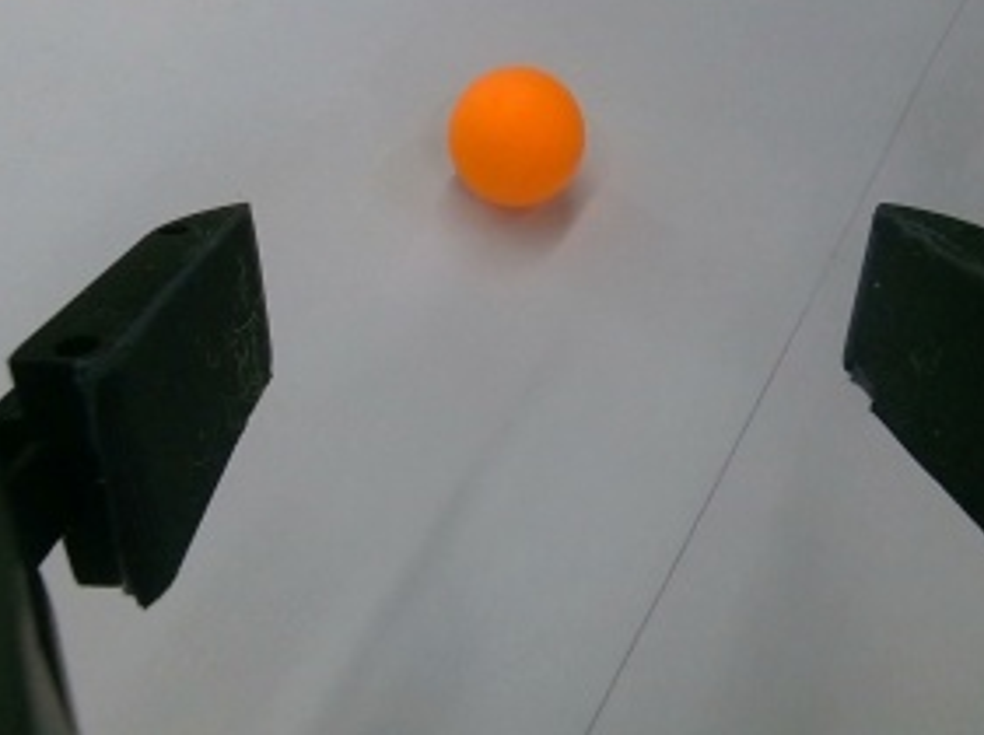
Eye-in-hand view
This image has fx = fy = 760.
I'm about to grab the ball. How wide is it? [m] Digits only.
0.038
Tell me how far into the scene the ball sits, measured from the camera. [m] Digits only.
0.206
